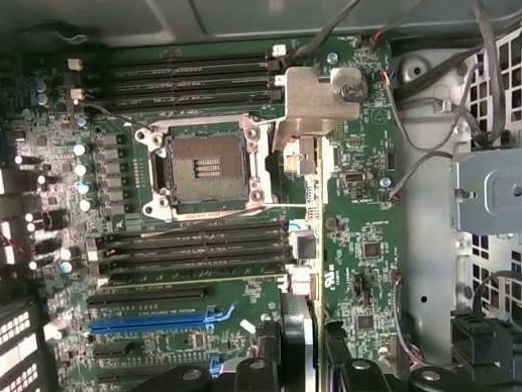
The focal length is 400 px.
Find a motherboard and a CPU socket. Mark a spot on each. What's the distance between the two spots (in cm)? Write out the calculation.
Motherboard: pixel (165, 224), depth ≈ 30.2 cm
CPU socket: pixel (207, 166), depth ≈ 29.8 cm
Difference across the image ≈ 5.5 cm
Depth difference = 30.2 − 29.8 = 0.4 cm
Straight-line distance = √(difference across the image² + depth difference²) = √(5.5² + 0.4²) = 5.5 cm
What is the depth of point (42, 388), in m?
0.307
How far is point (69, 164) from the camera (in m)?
0.296
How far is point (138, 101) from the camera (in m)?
0.292
